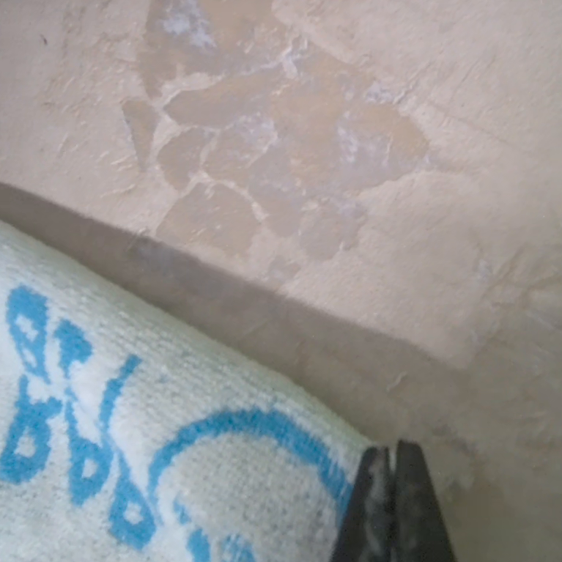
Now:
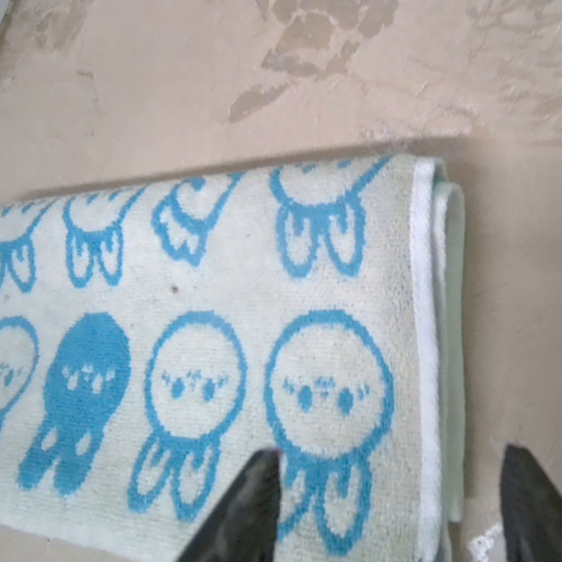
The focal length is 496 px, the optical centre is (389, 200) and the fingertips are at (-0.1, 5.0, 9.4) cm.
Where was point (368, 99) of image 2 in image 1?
[309, 374]
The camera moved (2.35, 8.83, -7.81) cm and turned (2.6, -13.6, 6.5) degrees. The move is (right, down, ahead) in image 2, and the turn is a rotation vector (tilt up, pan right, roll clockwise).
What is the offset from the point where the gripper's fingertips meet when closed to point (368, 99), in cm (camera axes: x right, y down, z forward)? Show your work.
In image 1: (309, 374)
Lens distortion: small
Corrected for the turn = (309, 374) rotated by (-2.6, 13.6, -6.5) degrees = (449, 400)
Parallax in y = 400 - 99 = 301 px
Pixels from centre = 400 - 200 = 200 px
Depth = (focal length * move down - pixels from centre * move ahead) / parallax = (496 * 8.83 - 200 * (-7.81)) / 301 = (4379.68 - (-1562)) / 301 = 5941.68 / 301 = 19.7 cm
Right of the camera: about -0.8 cm
Down from the camera: about -3.7 cm
From the fingertips = (right, down, depth) - fingertips = (-0.8, -3.7, 19.7) - (-0.1, 5.0, 9.4) = (-0.7, -8.7, 10.3) cm
Between the fingers? no
